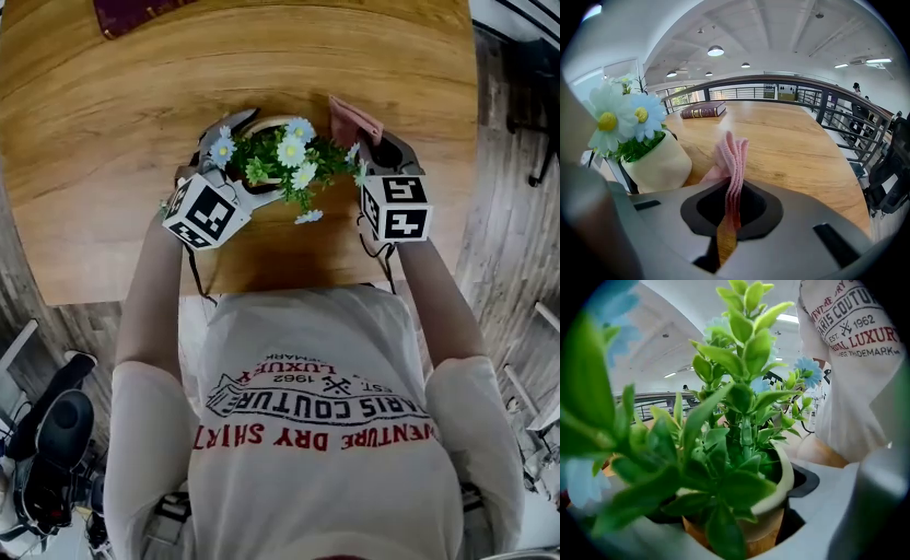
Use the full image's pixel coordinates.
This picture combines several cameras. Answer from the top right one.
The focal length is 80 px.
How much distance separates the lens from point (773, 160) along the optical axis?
15.2 cm

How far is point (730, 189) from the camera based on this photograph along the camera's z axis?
0.287 ft

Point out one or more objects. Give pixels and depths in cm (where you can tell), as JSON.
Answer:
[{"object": "folded pink cloth", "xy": [734, 159]}, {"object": "dark red book", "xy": [704, 111], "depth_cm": 36.9}, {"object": "black railing", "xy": [823, 92]}, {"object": "pot", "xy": [660, 163]}]

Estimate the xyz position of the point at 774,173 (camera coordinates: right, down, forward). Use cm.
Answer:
(6.6, 6.0, 12.9)

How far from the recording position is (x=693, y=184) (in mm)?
130

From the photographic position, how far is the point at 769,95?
4.833 meters

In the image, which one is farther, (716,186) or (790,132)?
(790,132)

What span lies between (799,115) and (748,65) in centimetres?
521.7

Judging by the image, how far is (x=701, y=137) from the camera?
0.808 ft

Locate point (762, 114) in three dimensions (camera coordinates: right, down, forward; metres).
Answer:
(0.124, -0.112, 0.376)

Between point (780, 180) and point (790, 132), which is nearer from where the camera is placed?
point (780, 180)

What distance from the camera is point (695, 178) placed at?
0.439 ft

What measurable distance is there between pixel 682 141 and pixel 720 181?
209mm

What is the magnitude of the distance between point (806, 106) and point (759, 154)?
77.9 cm

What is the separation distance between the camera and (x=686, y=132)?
0.281 m

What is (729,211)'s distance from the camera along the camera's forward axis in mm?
86

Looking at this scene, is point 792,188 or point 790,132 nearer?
point 792,188

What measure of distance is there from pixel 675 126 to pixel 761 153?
37.8cm
